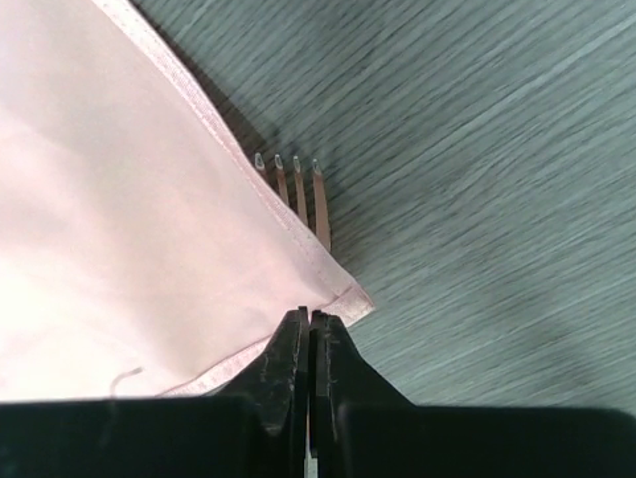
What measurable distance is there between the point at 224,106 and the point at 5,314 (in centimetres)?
14.6

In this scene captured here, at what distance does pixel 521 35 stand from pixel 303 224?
7.7 centimetres

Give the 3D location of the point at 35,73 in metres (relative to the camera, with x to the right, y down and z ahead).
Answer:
(-0.086, -0.050, 0.159)

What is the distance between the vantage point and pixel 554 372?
7.13 inches

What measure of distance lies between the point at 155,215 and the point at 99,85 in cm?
4.4

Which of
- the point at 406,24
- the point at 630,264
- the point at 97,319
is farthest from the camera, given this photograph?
the point at 97,319

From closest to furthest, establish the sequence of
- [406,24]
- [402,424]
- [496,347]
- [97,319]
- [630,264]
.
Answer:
[402,424] < [406,24] < [630,264] < [496,347] < [97,319]

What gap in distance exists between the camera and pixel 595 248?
0.503 feet

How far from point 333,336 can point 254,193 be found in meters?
0.061

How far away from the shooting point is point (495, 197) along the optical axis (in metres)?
0.151

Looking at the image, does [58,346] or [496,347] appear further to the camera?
[58,346]

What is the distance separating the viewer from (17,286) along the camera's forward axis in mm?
211

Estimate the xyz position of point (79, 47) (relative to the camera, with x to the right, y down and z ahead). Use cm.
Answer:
(-6.9, -5.5, 15.2)

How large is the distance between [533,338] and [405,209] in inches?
2.60

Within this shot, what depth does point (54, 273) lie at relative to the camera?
20.3 cm

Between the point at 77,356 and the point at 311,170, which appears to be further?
the point at 77,356

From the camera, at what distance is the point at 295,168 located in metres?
0.145

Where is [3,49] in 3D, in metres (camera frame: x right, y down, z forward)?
(-0.094, -0.056, 0.157)

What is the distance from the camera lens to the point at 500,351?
0.181 m

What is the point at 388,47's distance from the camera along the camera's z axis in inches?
5.33

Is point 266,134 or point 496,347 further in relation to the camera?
point 496,347

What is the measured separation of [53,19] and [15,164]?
0.055 m

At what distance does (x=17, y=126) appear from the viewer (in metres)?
0.170
